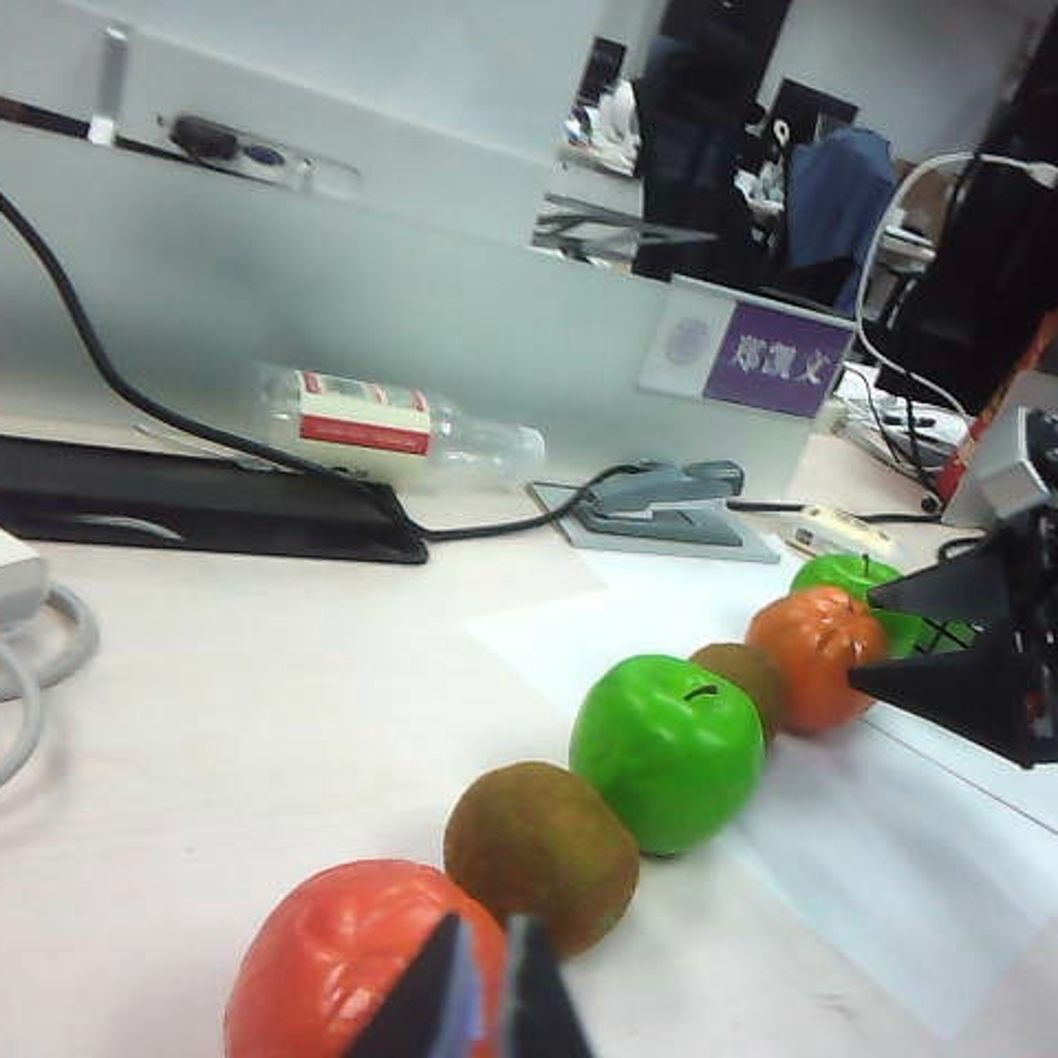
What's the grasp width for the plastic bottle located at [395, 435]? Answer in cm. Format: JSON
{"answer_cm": 6.2}
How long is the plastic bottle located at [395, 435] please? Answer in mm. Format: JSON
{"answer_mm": 195}
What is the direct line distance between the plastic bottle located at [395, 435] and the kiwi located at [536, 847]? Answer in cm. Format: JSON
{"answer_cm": 35.0}
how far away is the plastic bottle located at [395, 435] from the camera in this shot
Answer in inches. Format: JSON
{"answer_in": 24.7}
